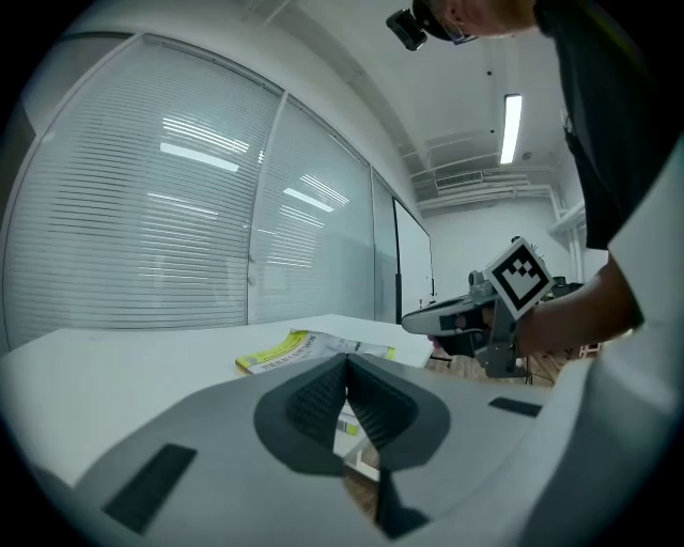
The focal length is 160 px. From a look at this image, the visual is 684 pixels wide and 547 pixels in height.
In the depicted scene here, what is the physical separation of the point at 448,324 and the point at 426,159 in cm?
338.6

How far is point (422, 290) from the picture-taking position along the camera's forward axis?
1.483 m

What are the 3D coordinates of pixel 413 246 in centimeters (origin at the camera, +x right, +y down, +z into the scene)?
(60.9, -23.2, 131.5)

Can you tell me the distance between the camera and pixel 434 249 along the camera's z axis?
3080mm

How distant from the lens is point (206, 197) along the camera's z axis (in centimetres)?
49.7

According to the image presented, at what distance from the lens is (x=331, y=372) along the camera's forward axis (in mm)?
87

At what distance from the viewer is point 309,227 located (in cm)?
90.5

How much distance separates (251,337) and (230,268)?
30.2 cm

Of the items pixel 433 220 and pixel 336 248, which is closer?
pixel 336 248

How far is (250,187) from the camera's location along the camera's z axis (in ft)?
2.094

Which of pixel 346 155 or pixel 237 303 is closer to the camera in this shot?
pixel 237 303

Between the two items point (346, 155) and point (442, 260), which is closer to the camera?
point (346, 155)

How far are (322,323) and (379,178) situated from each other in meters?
1.792

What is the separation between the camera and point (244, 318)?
23.57 inches

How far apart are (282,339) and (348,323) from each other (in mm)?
331

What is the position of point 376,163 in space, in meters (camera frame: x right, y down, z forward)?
(0.409, -1.309, 1.693)

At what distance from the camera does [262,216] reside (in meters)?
0.683
